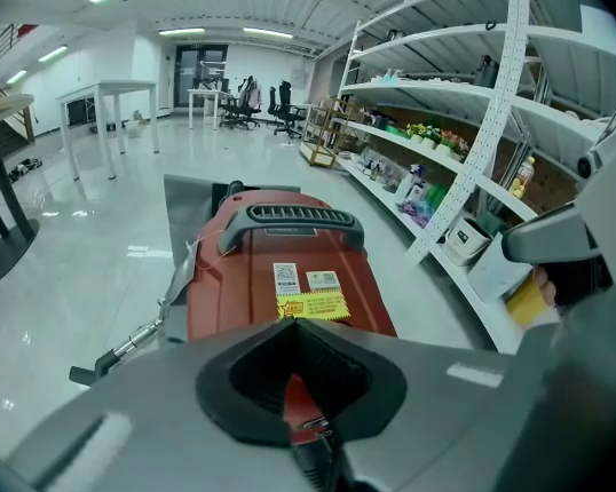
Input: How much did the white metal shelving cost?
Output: The photo can't show its price.
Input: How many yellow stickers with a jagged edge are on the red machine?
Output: There is one yellow sticker with a jagged edge on it.
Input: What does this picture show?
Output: A wide-angle view of a bright room with a glossy floor, showing a red and grey machine in front, white shelves holding plants and bottles on the right, and white tables and office chairs farther back.
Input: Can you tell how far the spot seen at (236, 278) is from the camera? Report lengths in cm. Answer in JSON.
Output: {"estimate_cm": 13.3}
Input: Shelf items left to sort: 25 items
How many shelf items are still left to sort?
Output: 25 items
